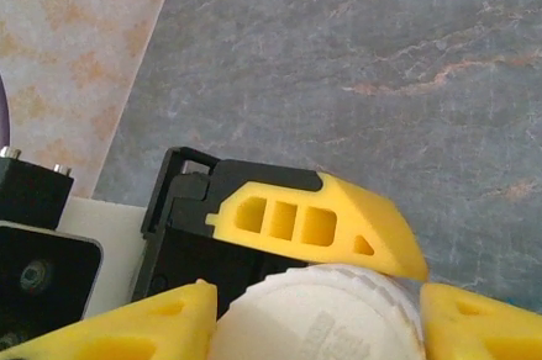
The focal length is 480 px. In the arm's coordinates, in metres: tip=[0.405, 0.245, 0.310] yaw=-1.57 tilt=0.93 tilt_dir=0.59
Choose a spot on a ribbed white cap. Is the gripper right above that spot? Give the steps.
Ribbed white cap: at (317, 348)
Spot straight below the gripper: (322, 306)
Error right in the picture ≈ 0.007 m
Error up in the picture ≈ -0.005 m
Picture right, in the arm's axes = (cos(yaw), sin(yaw)) = (cos(-1.57), sin(-1.57)) = (0.001, -1.000)
Picture up, in the arm's axes = (-sin(yaw), cos(yaw)) = (1.000, 0.001)
Move = error right × picture right + error up × picture up = 0.007 × (0.001, -1.000) + (-0.005) × (1.000, 0.001) = (-0.005, -0.007) m
Goal = tip + move = (0.405, 0.245) + (-0.005, -0.007) = (0.400, 0.238) m
Length of the move = √((-0.005)² + (-0.007)²) = 0.009 m
Lined up (within 0.02 m)? 0.009 < 0.02, so yes
